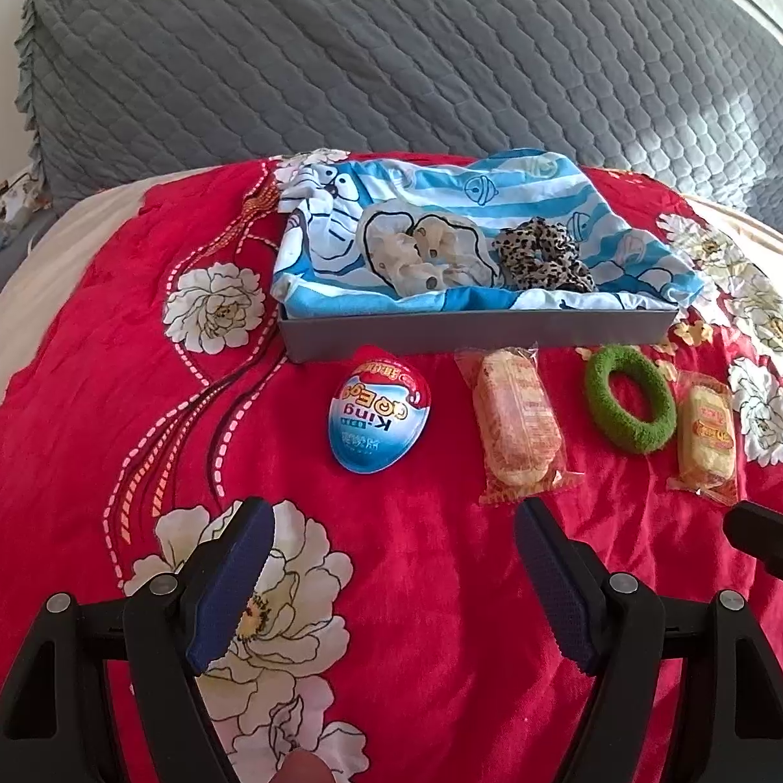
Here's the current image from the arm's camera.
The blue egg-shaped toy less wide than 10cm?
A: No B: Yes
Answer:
B: Yes
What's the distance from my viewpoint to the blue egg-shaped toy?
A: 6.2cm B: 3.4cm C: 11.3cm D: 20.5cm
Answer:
D: 20.5cm
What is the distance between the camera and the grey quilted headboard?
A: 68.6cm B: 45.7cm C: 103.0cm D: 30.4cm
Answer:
B: 45.7cm
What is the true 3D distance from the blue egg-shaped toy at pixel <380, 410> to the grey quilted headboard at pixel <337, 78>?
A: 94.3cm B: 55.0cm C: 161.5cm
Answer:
B: 55.0cm
